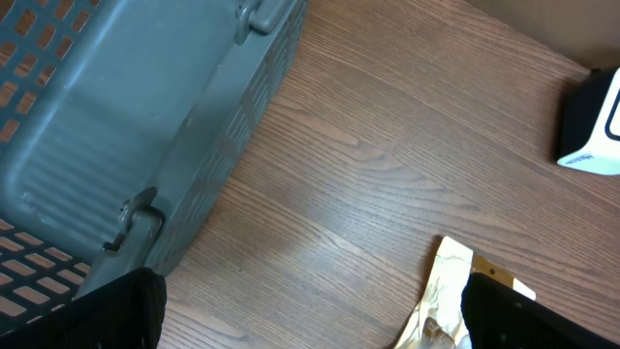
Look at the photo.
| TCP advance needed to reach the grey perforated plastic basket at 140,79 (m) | 0.342 |
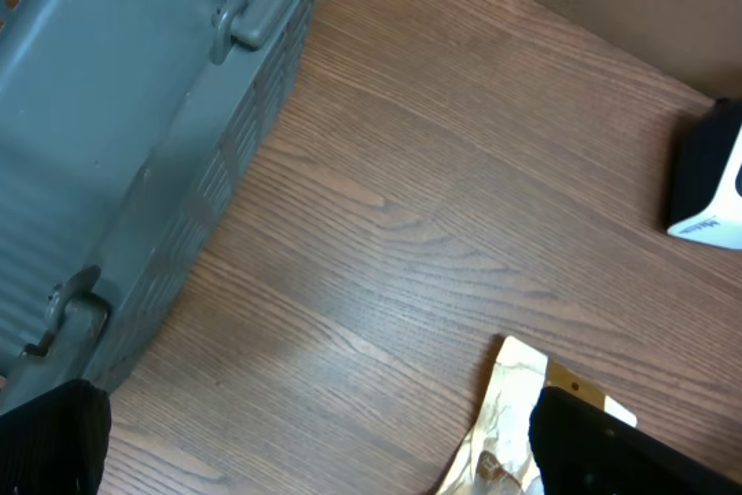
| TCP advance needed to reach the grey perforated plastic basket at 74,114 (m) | 0.342 |
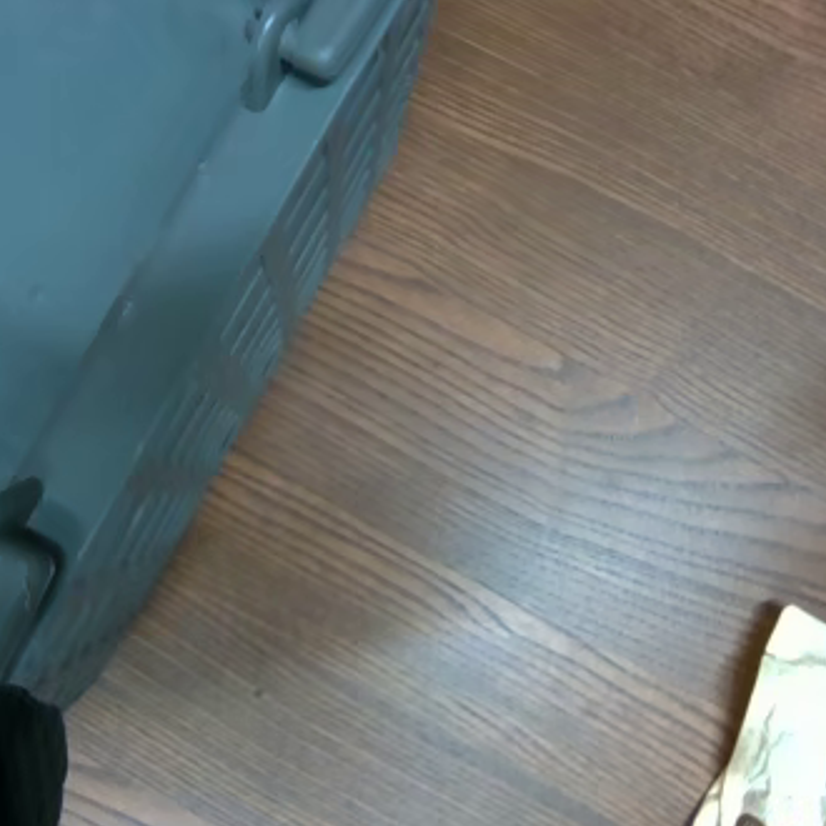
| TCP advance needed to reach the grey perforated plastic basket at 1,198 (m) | 0.342 |
